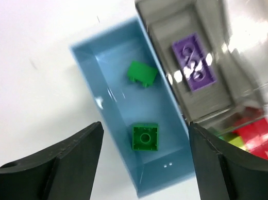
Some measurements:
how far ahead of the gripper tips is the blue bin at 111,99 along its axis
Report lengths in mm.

About 87 mm.

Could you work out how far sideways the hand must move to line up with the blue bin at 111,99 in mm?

Roughly 47 mm to the left for the blue bin at 111,99.

